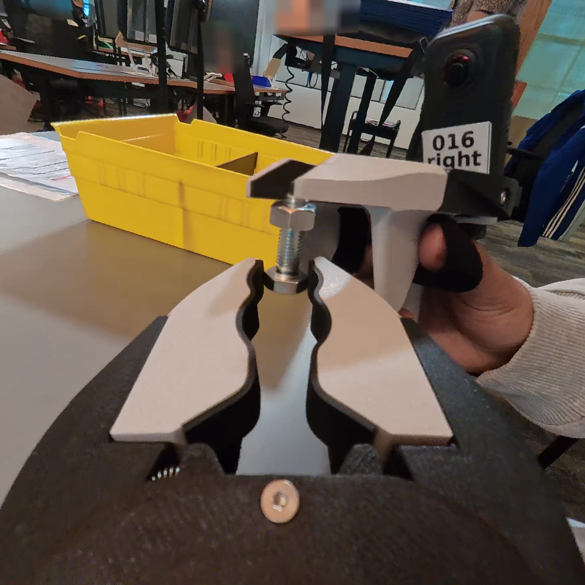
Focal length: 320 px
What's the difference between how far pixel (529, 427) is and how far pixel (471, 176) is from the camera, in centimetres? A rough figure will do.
109 cm

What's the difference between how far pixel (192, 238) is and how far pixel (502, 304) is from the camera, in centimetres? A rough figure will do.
17 cm

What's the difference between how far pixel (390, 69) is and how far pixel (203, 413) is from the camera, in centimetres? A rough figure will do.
141 cm

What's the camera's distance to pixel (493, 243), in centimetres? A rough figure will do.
279 cm

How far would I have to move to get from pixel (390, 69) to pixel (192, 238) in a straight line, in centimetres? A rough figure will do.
161 cm

